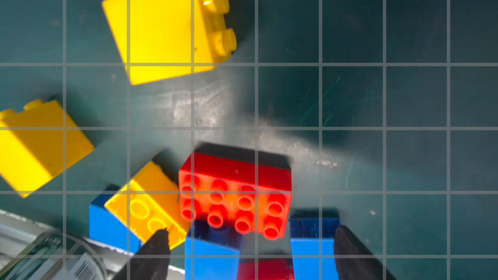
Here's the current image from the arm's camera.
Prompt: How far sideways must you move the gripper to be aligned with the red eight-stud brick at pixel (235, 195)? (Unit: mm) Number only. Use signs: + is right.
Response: -5

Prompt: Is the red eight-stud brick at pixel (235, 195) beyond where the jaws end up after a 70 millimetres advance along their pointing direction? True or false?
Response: False.

